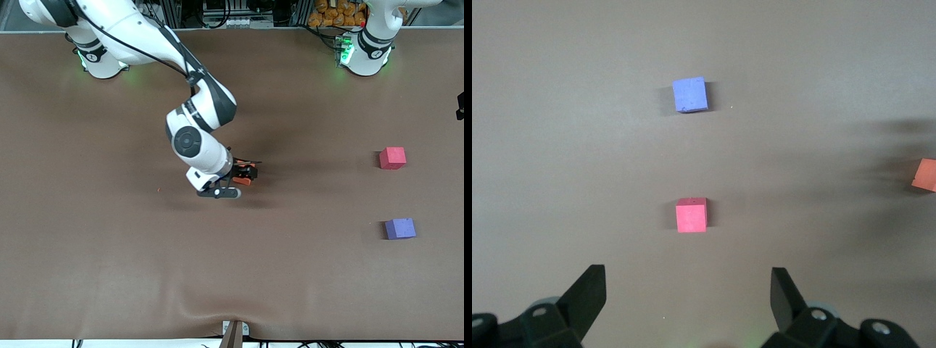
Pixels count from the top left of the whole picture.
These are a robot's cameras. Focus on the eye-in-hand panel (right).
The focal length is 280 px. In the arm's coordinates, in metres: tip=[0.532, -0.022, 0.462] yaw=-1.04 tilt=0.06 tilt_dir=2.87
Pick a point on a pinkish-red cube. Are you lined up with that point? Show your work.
Pinkish-red cube: pixel (690, 215)
Spot straight below the gripper: (710, 177)
Gap right in the picture ≈ -0.042 m
Gap up in the picture ≈ -0.072 m
Picture right, in the arm's axes = (cos(yaw), sin(yaw)) = (cos(-1.04), sin(-1.04)) = (0.506, -0.862)
Picture up, in the arm's axes = (-sin(yaw), cos(yaw)) = (0.862, 0.506)
Move = gap right * picture right + gap up * picture up = -0.042 * (0.506, -0.862) + (-0.072) * (0.862, 0.506) = (-0.083, 0.000) m
Target = tip + move = (0.532, -0.022) + (-0.083, 0.000) = (0.449, -0.022) m
Distance to move = sqrt((-0.083)^2 + 0.000^2) = 0.083 m
Lined up (within 0.02 m)? 0.083 >= 0.02, so no
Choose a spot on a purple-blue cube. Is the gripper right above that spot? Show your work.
Purple-blue cube: pixel (690, 95)
Spot straight below the gripper: (710, 177)
Gap right in the picture ≈ -0.037 m
Gap up in the picture ≈ 0.170 m
Picture right, in the arm's axes = (cos(yaw), sin(yaw)) = (cos(-1.04), sin(-1.04)) = (0.506, -0.862)
Picture up, in the arm's axes = (-sin(yaw), cos(yaw)) = (0.862, 0.506)
Move = gap right * picture right + gap up * picture up = -0.037 * (0.506, -0.862) + 0.170 * (0.862, 0.506) = (0.128, 0.118) m
Target = tip + move = (0.532, -0.022) + (0.128, 0.118) = (0.660, 0.096) m
Distance to move = sqrt(0.128^2 + 0.118^2) = 0.174 m
Lined up (within 0.02 m)? 0.174 >= 0.02, so no
